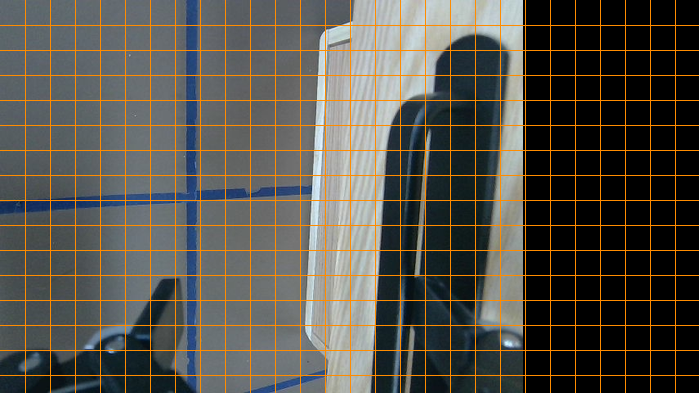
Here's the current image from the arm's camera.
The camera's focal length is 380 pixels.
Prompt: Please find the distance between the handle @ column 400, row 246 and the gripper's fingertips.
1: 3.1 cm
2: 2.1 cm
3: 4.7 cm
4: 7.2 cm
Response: 3

